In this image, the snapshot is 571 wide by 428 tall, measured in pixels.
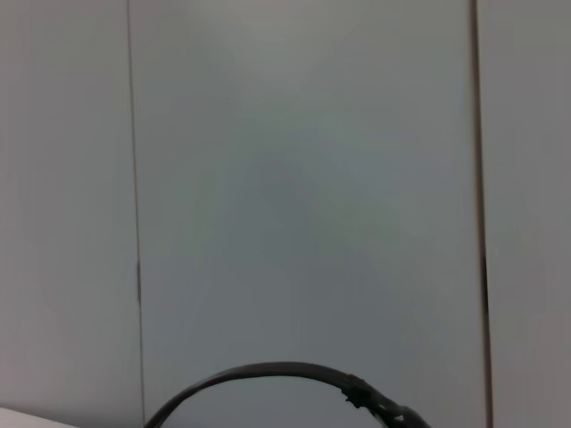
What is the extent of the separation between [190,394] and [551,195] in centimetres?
41.8

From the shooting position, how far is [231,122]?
562 mm

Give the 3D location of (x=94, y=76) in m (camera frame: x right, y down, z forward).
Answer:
(-0.238, -0.168, 0.658)

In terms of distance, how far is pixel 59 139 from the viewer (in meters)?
0.687

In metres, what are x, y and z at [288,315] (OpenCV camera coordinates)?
(-0.003, 0.099, 0.532)

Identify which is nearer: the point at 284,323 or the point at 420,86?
the point at 420,86

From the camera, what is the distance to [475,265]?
0.438 metres

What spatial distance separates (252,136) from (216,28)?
4.90 inches

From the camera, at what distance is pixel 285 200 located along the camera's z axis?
530mm

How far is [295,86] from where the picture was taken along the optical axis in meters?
0.522

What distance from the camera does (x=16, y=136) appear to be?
72.3 centimetres

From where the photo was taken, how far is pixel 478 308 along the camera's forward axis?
43.9 centimetres

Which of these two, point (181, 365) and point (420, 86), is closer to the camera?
point (420, 86)

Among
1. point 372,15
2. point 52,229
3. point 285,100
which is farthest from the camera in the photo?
point 52,229

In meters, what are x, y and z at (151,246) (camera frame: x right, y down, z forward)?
(-0.161, 0.036, 0.621)

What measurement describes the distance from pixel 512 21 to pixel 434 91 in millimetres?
76

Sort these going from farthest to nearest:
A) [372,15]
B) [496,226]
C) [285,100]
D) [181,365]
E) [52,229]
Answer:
1. [52,229]
2. [181,365]
3. [285,100]
4. [372,15]
5. [496,226]

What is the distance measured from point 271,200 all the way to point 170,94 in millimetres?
177

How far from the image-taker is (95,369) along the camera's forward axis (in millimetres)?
667

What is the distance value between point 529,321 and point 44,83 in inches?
24.56

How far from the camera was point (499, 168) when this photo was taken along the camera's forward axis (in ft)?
1.397

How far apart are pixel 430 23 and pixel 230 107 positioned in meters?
0.214

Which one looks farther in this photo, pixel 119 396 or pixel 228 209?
pixel 119 396
